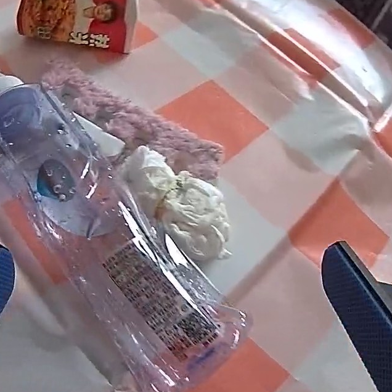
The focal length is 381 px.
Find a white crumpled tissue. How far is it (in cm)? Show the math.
Position in the image: (183, 196)
Endpoints: (130, 154), (226, 244)
Size in pixels = √((226 - 130)² + (244 - 154)²) = 132 px
Actual size ≈ 6.4 cm
Distance from the camera = focal length · actual size / size in pixels = 381 · 6.4 / 132 = 18.5 cm
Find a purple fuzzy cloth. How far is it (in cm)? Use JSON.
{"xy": [121, 116], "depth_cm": 22.5}
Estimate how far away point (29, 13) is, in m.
0.243
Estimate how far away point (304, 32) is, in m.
0.318
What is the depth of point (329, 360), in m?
0.158
